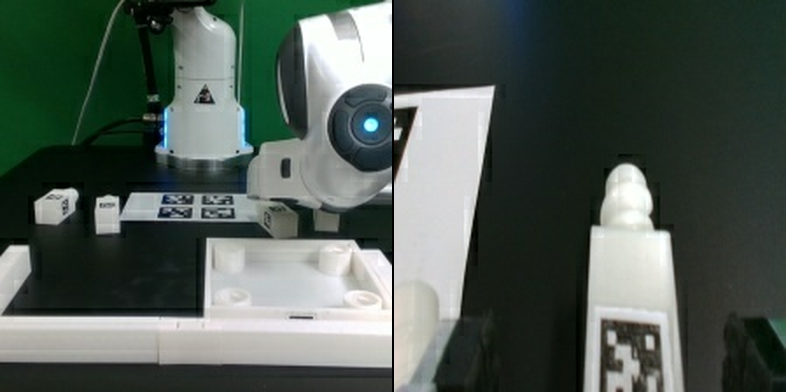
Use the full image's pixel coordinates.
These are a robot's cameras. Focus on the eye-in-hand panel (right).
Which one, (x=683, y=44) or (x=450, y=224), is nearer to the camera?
(x=450, y=224)

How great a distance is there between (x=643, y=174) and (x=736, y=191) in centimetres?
5.2

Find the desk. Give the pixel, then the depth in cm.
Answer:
[543, 211], 15.2 cm

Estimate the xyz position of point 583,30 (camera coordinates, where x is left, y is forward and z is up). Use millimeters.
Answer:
(7, 227, 75)

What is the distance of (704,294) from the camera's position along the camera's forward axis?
0.131 metres

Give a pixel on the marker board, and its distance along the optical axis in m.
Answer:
(438, 175), 0.163 m

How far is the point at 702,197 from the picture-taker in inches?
6.11

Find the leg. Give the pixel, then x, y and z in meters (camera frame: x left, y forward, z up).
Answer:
(631,289), at (-0.013, 0.096, -0.019)

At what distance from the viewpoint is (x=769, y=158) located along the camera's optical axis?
0.548 ft

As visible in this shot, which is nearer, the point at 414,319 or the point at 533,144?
the point at 414,319

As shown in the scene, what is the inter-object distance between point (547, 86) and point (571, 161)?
1.90 inches

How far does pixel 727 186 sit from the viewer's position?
158 millimetres

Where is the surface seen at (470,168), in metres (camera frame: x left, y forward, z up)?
(0.073, 0.166, 0.008)

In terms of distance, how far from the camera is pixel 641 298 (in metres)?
0.095

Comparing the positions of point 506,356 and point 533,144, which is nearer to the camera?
point 506,356

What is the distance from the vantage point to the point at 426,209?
0.504 ft

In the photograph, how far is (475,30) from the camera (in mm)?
228

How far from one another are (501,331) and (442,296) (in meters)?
0.032

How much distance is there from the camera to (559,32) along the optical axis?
22.6cm
